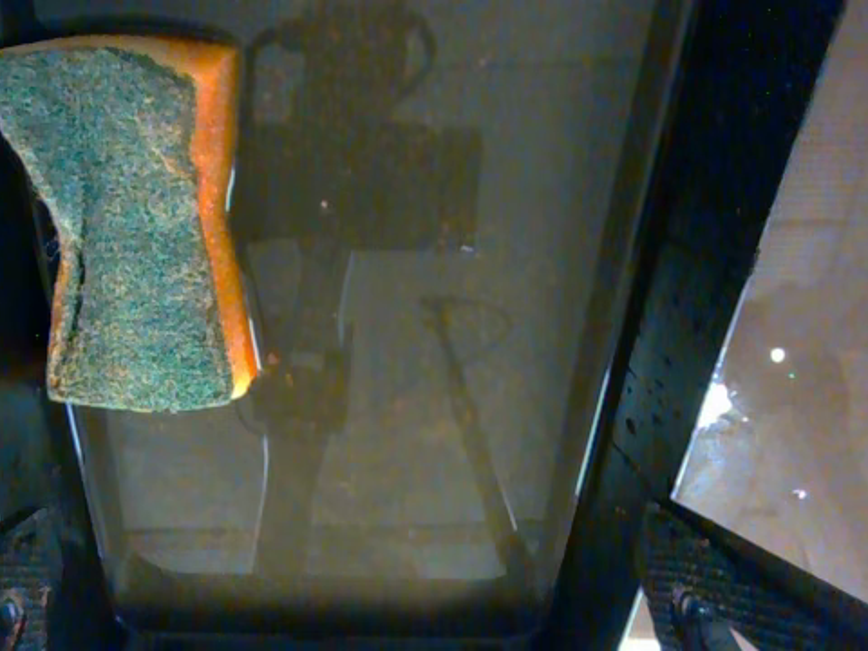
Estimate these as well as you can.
Suppose a half-photo thumbnail must exclude the green-and-yellow sponge seen at (134, 228). Which half, left or right, should it show?
right
Looking at a transparency of this image from the side where it reads correctly, is the green-and-yellow sponge seen at (134, 228) to the left or right?
left
